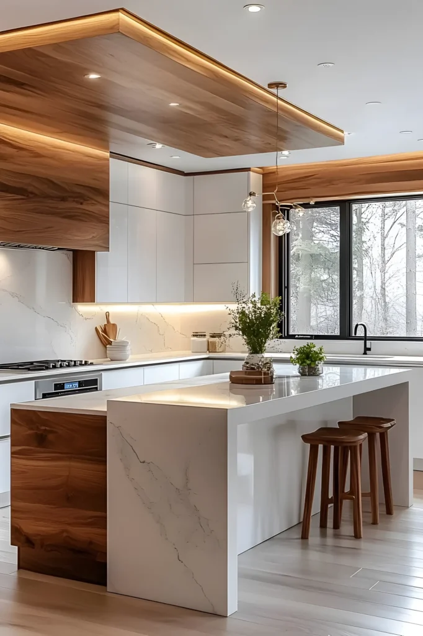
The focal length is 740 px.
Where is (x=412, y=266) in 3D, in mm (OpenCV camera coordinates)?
(1866, -480, 6895)

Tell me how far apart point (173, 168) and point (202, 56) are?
10.2 ft

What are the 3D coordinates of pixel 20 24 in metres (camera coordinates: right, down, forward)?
(-0.91, -1.39, 3.54)

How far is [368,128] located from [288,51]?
1.80 meters

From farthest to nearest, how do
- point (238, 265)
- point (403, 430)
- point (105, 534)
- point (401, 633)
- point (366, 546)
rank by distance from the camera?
point (238, 265), point (403, 430), point (366, 546), point (105, 534), point (401, 633)

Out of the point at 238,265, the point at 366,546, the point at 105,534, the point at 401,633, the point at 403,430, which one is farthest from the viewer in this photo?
the point at 238,265

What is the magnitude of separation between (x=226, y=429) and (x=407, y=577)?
1.29 metres

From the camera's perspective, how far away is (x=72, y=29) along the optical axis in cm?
350

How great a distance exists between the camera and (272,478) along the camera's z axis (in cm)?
432

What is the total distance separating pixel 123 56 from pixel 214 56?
56cm

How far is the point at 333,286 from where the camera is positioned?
7293 mm

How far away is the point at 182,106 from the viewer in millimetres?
4531

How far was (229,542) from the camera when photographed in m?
3.14

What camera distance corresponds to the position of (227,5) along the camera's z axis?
332 centimetres

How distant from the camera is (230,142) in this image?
5562mm

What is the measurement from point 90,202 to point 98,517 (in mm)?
3042

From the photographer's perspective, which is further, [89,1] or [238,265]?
[238,265]

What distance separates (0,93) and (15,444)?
202cm

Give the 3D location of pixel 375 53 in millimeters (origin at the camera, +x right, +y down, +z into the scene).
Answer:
(873, -1404, 3957)

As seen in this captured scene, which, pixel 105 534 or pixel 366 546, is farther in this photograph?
pixel 366 546

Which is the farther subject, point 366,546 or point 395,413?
point 395,413

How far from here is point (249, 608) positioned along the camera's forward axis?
10.6 feet

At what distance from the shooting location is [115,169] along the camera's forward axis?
6.34 meters
